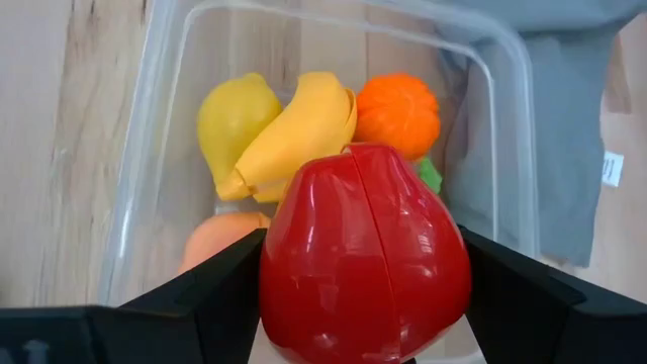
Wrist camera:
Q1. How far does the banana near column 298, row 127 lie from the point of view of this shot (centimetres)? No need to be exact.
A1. 14 cm

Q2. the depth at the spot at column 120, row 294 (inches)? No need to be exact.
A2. 7 in

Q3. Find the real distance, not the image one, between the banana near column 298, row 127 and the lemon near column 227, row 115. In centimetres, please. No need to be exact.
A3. 4 cm

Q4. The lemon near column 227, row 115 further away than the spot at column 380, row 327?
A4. Yes

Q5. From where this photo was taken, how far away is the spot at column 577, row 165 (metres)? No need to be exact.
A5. 0.23 m

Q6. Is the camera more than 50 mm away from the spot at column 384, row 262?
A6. Yes

